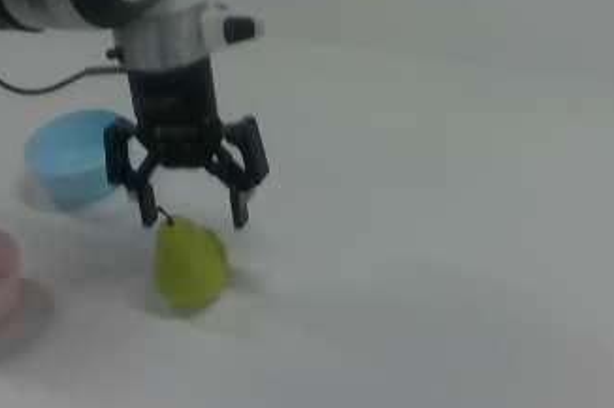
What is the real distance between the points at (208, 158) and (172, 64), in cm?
9.3
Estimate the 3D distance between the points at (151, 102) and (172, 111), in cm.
2.0
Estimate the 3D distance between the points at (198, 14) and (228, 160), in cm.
14.4
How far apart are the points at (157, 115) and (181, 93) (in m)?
0.03
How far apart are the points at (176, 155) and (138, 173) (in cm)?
4.4
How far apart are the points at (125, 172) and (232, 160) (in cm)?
10.7
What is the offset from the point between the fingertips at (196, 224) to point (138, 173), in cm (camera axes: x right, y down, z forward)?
-5.2, -4.8, -1.7
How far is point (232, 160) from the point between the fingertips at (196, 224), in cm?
7.5
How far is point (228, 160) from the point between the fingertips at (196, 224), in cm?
7.5
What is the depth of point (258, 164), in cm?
102.8
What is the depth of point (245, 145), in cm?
100.2
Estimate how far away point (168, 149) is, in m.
1.03
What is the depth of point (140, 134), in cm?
103.2
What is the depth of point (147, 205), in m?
1.07
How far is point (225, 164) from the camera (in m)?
1.02
